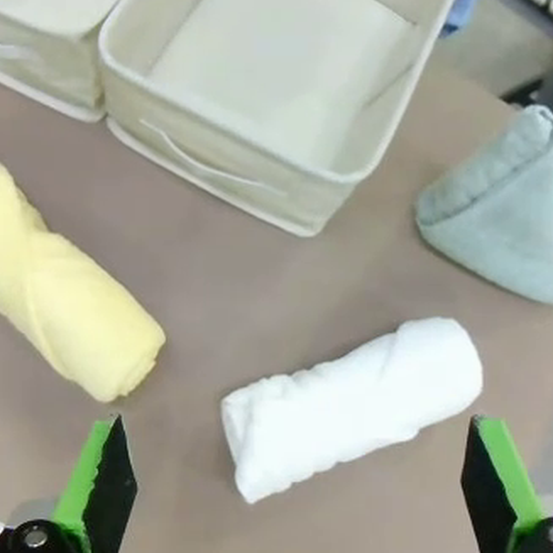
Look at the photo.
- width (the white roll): 3.0 inches.
